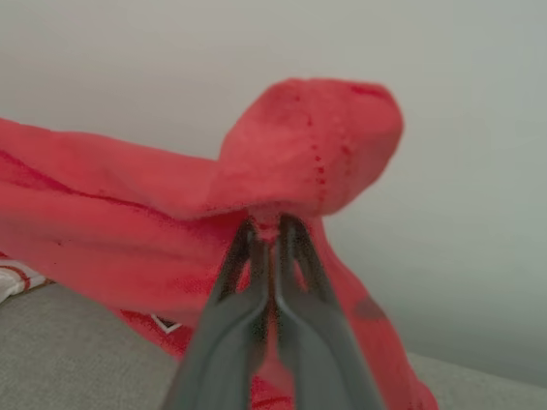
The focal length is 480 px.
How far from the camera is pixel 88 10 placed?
321mm

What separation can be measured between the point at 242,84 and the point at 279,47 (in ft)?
0.126

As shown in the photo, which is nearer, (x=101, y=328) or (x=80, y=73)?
(x=101, y=328)

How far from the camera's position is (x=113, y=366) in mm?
268

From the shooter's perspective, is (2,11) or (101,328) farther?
(2,11)

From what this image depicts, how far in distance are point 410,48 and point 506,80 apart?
0.058m

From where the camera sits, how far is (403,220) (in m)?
0.357

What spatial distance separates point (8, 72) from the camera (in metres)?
0.375

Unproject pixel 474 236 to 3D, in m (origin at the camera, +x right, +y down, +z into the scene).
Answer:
(0.146, 0.022, 0.346)

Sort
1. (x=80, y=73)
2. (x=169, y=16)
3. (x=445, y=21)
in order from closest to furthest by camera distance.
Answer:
1. (x=445, y=21)
2. (x=169, y=16)
3. (x=80, y=73)

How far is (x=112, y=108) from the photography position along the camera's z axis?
36.8 cm

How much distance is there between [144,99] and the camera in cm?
35.4

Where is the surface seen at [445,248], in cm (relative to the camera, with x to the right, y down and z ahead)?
(13.0, 3.2, 36.1)

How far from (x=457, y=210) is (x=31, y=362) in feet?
0.953

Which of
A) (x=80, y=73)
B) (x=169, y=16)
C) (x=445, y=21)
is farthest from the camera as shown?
(x=80, y=73)

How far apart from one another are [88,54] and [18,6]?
0.059 meters

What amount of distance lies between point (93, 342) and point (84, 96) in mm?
194

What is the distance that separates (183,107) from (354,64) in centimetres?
13.0

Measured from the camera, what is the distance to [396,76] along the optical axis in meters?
0.290

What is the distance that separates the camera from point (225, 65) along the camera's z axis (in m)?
0.317

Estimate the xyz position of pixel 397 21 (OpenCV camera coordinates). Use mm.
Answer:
(71, -105, 271)

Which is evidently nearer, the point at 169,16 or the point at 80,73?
the point at 169,16

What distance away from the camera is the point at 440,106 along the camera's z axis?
0.294m
